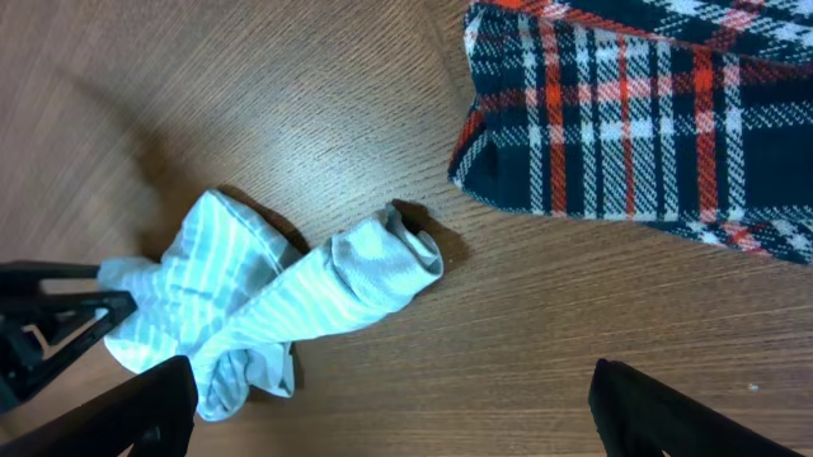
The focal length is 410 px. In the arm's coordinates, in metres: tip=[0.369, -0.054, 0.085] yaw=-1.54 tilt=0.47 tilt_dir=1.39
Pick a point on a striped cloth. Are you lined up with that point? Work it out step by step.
Striped cloth: pixel (235, 297)
Going straight down, the gripper lands at: (504, 243)
Error right in the image: about -0.154 m
Error up in the image: about -0.057 m
Image right, in the arm's axes = (cos(yaw), sin(yaw)) = (cos(-1.54), sin(-1.54)) = (0.031, -1.000)
Image up, in the arm's axes = (-sin(yaw), cos(yaw)) = (1.000, 0.031)
Move = error right * image right + error up * image up = -0.154 * (0.031, -1.000) + (-0.057) * (1.000, 0.031) = (-0.062, 0.152) m
Goal = tip + move = (0.369, -0.054) + (-0.062, 0.152) = (0.307, 0.098) m
Distance to move = sqrt((-0.062)^2 + 0.152^2) = 0.164 m
Lined up (within 0.02 m)? 0.164 >= 0.02, so no
